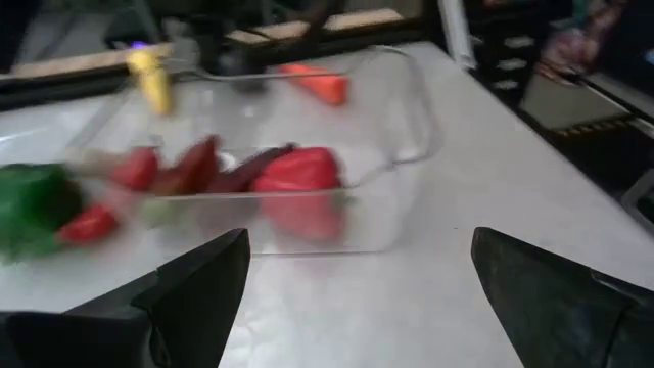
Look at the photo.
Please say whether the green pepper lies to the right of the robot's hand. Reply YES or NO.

NO

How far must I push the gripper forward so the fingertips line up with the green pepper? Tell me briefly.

The green pepper is 160 mm ahead.

